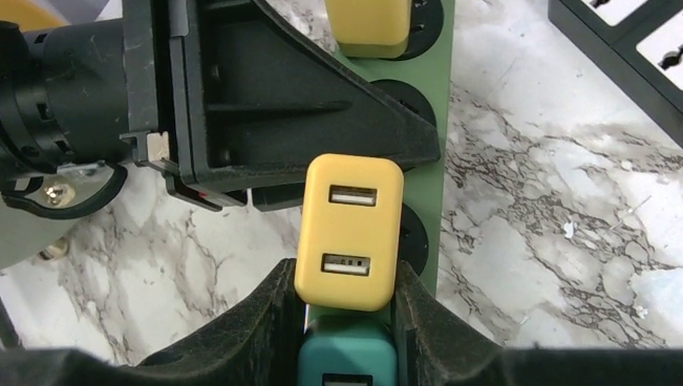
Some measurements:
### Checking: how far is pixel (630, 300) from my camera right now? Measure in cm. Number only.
23.2

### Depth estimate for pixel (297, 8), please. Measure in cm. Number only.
36.6

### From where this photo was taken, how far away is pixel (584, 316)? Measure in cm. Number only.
24.0

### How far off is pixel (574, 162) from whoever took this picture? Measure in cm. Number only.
25.7

